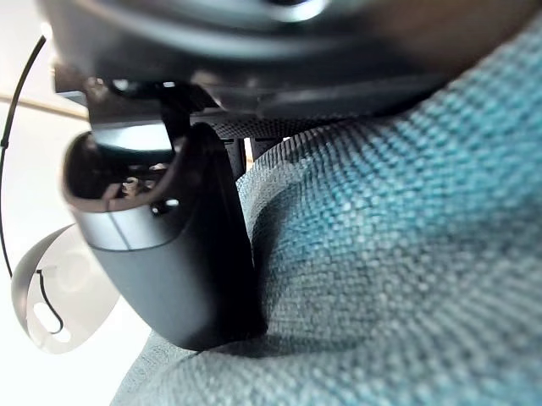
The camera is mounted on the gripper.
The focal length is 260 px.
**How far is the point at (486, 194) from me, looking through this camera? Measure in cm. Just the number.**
4.3

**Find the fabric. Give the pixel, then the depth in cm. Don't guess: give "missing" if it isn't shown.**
(356, 255), 5.5 cm

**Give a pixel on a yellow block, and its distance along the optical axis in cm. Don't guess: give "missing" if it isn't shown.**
missing

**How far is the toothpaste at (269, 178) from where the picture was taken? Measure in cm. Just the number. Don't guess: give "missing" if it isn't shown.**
missing

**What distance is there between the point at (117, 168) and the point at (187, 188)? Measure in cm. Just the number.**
1.9

